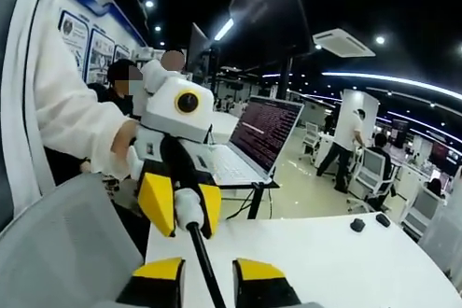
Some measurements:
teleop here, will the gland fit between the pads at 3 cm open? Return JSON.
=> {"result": true}
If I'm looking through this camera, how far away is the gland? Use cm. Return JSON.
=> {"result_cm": 13.9}
